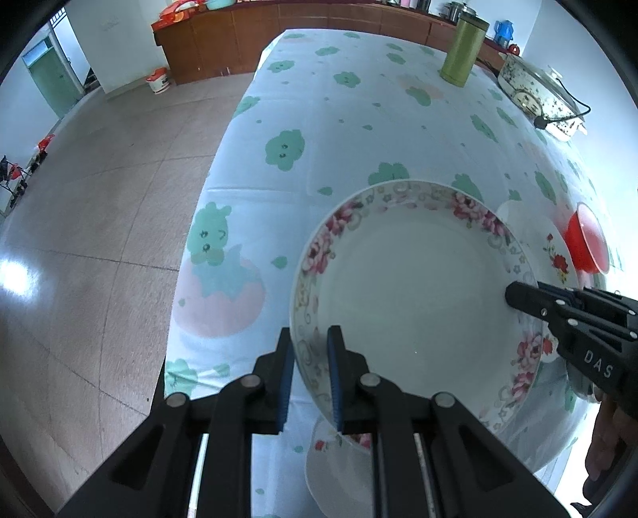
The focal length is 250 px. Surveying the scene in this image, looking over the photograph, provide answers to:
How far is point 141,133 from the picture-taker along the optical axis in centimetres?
145.1

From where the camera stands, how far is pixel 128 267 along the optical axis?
1081 millimetres

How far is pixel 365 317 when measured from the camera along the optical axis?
0.458 feet

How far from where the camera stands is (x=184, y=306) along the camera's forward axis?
0.622 ft

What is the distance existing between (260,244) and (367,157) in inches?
5.82

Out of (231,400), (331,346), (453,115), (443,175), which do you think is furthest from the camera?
(453,115)

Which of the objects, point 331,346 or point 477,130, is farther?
point 477,130

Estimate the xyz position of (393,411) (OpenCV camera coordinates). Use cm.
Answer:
(2.4, 4.1, 6.0)

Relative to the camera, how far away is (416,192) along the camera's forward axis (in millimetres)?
144

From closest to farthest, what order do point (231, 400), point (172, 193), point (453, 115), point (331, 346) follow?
point (231, 400), point (331, 346), point (453, 115), point (172, 193)

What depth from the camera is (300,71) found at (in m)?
0.310

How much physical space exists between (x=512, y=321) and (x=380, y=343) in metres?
0.107

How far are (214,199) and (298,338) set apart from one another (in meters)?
0.177

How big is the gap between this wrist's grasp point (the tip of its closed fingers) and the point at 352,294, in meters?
0.034

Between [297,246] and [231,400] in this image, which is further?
[297,246]

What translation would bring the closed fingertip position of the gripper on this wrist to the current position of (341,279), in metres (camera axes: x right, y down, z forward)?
(0.017, -0.031, 0.011)

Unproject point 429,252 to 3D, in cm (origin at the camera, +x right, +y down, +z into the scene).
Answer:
(7.8, -1.4, 15.0)

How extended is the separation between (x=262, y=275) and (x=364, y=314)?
0.095 meters

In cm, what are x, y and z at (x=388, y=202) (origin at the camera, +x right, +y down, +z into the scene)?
(4.8, -4.5, 14.5)

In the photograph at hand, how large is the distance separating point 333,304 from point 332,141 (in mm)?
199

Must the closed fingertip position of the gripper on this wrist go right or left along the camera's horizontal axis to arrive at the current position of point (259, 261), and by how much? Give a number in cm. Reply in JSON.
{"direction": "left", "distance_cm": 4.4}

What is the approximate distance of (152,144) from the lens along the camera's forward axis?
138.8cm

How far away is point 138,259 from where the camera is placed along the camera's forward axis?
109.5 cm

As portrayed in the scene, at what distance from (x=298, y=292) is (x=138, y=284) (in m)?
1.304

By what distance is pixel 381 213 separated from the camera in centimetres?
14.7

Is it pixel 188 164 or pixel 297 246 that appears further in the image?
pixel 188 164

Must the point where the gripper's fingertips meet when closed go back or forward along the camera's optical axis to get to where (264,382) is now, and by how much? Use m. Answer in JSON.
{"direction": "back", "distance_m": 0.055}
